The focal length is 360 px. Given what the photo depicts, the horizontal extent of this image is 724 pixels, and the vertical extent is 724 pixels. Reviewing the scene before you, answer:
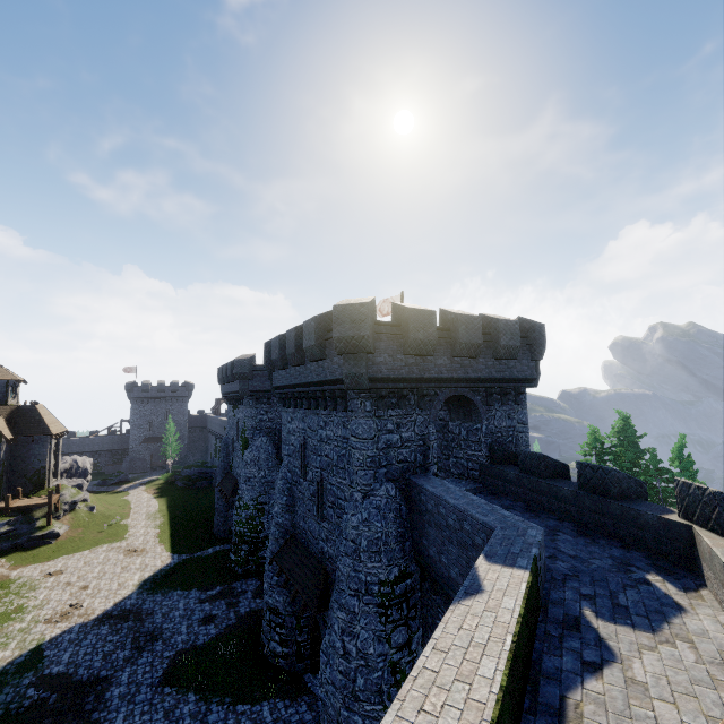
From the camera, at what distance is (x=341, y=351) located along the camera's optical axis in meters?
13.3

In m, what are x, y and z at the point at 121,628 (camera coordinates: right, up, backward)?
(-14.29, -15.83, -21.52)

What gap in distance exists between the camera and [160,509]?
44469mm

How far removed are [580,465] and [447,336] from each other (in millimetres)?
6683

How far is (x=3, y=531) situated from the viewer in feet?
101

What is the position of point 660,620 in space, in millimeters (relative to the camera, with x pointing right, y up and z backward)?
(5462, -4736, -6633)

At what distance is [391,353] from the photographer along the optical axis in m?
13.9

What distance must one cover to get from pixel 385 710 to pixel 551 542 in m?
7.81

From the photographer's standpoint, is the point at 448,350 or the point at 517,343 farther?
the point at 517,343

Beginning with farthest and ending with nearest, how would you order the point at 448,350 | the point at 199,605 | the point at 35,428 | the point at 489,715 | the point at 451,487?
the point at 35,428
the point at 199,605
the point at 448,350
the point at 451,487
the point at 489,715

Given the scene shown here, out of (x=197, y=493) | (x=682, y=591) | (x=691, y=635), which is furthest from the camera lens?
(x=197, y=493)

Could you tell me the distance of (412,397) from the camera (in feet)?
48.7

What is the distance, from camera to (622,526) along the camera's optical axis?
10.1 metres

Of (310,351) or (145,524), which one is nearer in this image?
(310,351)

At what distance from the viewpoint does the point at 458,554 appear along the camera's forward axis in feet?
34.2

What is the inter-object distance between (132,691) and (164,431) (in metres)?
54.3

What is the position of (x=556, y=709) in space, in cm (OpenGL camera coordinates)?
(259, -464, -482)

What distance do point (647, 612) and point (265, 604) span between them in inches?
744

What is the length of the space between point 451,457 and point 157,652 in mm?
19185

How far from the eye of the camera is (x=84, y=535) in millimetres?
35375

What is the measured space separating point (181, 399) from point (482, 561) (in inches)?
3063

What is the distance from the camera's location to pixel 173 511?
43.2 meters

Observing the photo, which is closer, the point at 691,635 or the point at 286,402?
the point at 691,635
